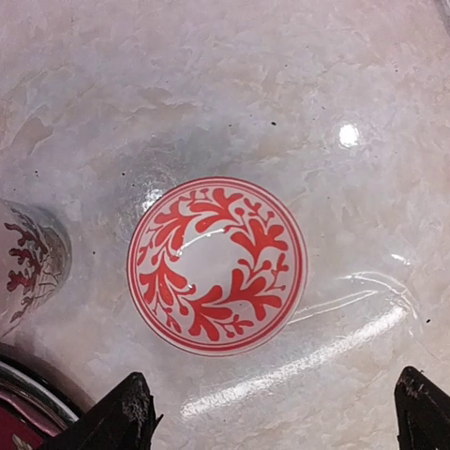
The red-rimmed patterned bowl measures 11.4 cm across.
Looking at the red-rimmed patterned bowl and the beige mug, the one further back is the red-rimmed patterned bowl.
